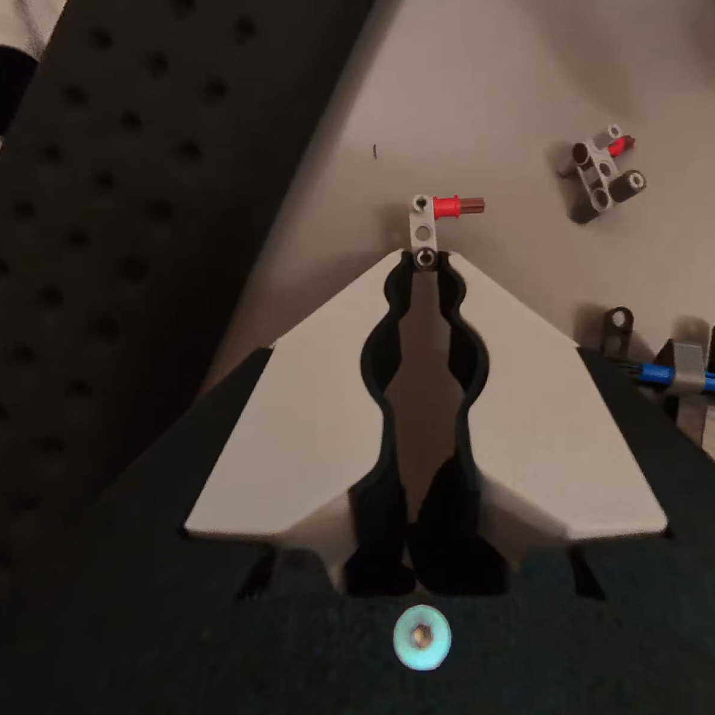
Seen from the camera, of the spot at (421,531) and the spot at (569,344) the further one is the spot at (421,531).
distance from the spot at (587,303) to the spot at (256,409) is roughly 11.7 cm
By my estimate, the spot at (256,409) is 8.7 cm from the camera.
Comparing how far the spot at (176,5) and the spot at (583,641) are from the camera, the nearer is the spot at (583,641).
When the spot at (542,396) and the spot at (587,303) are compared by camera distance, the farther is the spot at (587,303).
The 3D distance between the spot at (542,396) and the spot at (421,531) comes to 10.7 cm.
